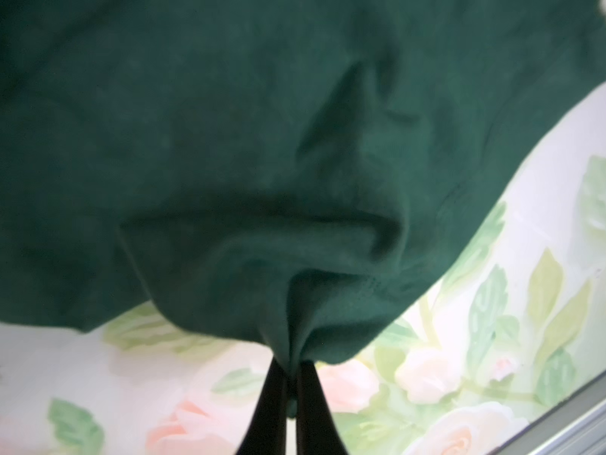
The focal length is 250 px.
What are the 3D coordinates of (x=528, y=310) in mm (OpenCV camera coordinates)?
(127, 44, 150)

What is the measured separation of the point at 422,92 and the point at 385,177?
0.033 metres

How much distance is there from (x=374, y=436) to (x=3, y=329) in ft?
0.612

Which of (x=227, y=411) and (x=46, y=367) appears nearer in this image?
(x=46, y=367)

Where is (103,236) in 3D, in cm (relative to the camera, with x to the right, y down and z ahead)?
(-7.5, 0.3, 9.3)

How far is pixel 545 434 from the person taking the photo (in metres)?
0.198

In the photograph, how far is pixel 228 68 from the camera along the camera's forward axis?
0.085 m

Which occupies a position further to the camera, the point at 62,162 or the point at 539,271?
the point at 539,271

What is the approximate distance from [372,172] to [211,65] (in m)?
0.067

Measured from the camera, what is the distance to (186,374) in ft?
0.384

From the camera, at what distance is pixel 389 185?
0.102 m

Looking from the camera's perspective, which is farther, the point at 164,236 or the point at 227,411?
the point at 227,411

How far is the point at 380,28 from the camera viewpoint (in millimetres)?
88

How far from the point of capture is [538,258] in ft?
0.455

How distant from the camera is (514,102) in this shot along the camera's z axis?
0.110 metres

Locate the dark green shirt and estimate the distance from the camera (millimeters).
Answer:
(213, 137), 91 millimeters

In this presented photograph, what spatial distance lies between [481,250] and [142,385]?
0.559ft

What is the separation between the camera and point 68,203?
87 millimetres
